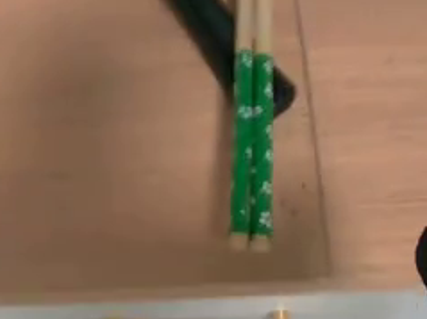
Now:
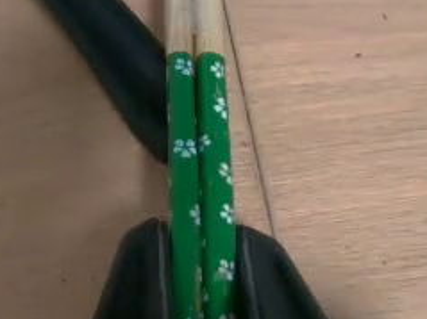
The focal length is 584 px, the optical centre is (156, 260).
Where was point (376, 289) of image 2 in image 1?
[382, 213]
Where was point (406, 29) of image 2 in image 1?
[424, 43]
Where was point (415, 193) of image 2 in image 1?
[416, 154]
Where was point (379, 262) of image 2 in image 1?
[386, 197]
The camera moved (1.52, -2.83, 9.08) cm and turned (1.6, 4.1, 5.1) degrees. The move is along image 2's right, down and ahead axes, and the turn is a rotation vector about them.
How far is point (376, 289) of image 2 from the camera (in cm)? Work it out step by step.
Same point in image 1: (382, 213)
Lens distortion: small
Corrected for the turn = (382, 213) rotated by (-1.6, -4.1, -5.1) degrees = (331, 213)
Parallax in y = 213 - 289 = -76 px
Pixels from centre = 213 - 260 = -47 px
Depth = (focal length · move down - pixels from centre · move ahead) / parallax = (584 · (-2.83) - (-47) · 9.08) / (-76) = (-1652.72 - (-426.76)) / (-76) = -1225.96 / (-76) = 16.1 cm
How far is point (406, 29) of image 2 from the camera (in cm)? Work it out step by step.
Same point in image 1: (424, 43)
Lens distortion: small
Corrected for the turn = (424, 43) rotated by (-1.6, -4.1, -5.1) degrees = (354, 47)
Parallax in x = 354 - 406 = -52 px
Pixels from centre = 354 - 156 = 198 px
Depth = (focal length · move right - pixels from centre · move ahead) / parallax = (584 · 1.52 - 198 · 9.08) / (-52) = (887.68 - 1797.84) / (-52) = -910.16 / (-52) = 17.5 cm
